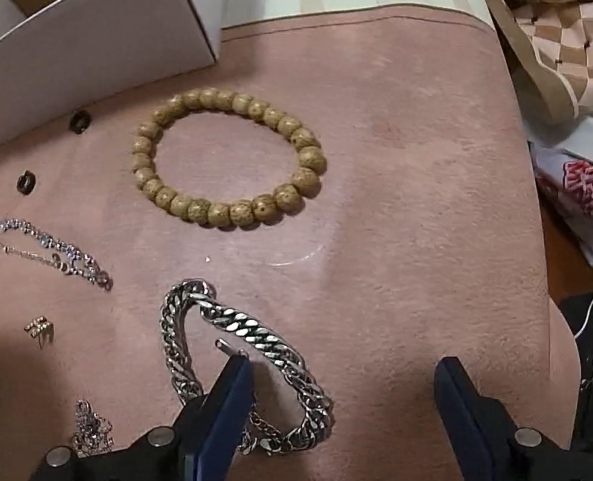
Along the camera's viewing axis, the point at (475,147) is 135mm out.
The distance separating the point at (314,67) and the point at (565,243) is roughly 575mm.
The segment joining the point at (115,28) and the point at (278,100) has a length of 81mm.
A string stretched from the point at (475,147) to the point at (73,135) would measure 197mm.
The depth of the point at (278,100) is 153mm.
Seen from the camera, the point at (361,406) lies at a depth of 115mm.
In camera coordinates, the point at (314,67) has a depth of 155mm.
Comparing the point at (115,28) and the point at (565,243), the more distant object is the point at (565,243).
